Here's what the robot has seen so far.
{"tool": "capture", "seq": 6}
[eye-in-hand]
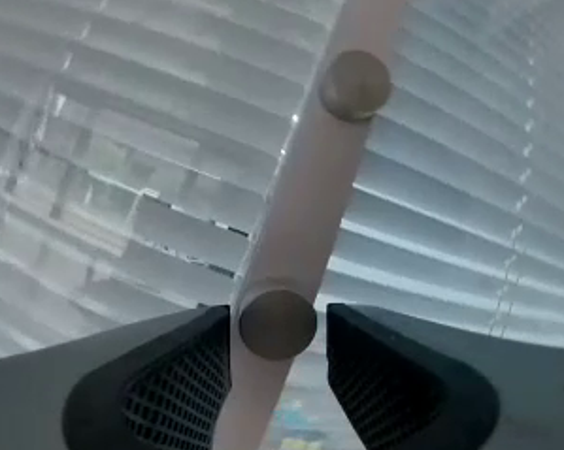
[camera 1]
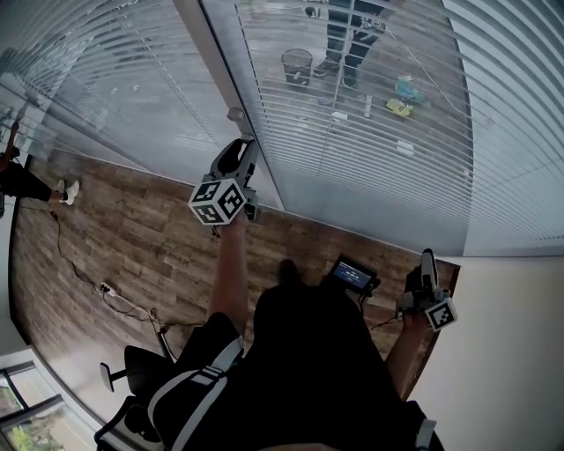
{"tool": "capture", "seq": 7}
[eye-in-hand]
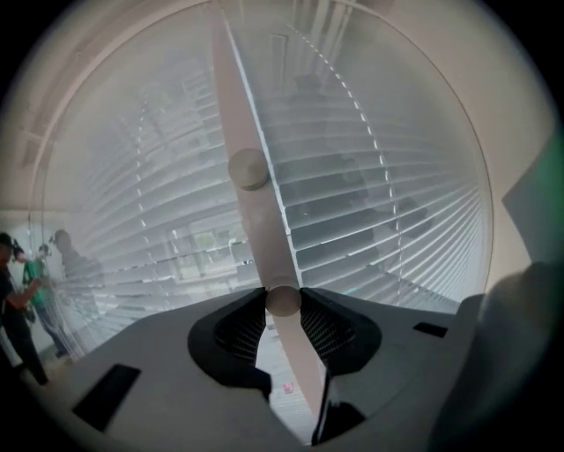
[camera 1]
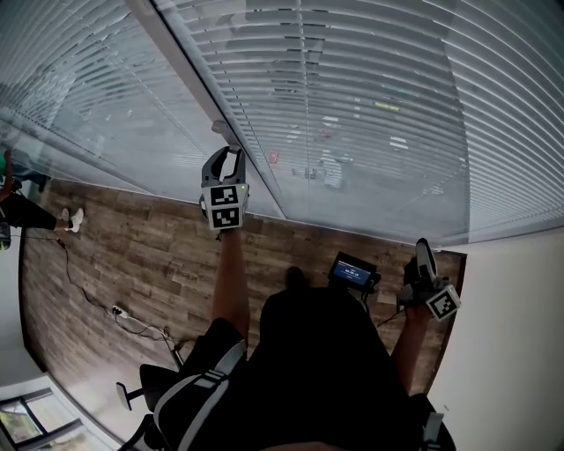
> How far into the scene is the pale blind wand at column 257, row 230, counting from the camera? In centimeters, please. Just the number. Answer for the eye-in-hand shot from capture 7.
10.2
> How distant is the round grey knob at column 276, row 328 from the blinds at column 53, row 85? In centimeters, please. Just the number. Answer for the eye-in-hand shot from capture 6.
16.6
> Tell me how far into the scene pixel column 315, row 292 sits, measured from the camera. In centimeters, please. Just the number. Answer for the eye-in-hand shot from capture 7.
8.5
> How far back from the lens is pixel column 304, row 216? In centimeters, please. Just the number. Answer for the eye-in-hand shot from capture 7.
13.9
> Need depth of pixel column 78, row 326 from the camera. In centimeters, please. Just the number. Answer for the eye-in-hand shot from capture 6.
13.7
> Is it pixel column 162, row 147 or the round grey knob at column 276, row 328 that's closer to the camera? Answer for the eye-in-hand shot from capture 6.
round grey knob at column 276, row 328
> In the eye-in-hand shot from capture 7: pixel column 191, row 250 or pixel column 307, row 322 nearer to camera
pixel column 307, row 322
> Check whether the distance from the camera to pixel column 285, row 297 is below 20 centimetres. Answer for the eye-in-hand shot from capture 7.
Yep.
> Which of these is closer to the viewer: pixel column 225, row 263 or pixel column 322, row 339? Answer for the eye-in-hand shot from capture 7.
pixel column 322, row 339
